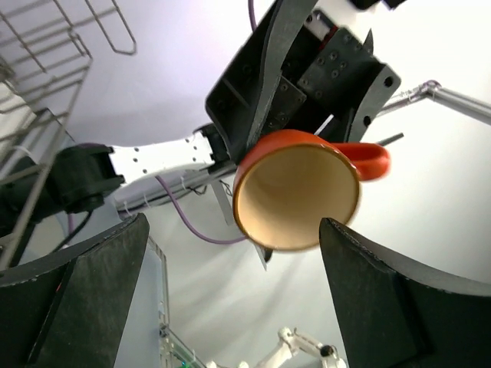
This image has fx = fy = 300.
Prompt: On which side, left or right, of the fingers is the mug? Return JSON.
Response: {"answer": "right"}

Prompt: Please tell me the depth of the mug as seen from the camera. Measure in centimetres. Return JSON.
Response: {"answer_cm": 16.5}

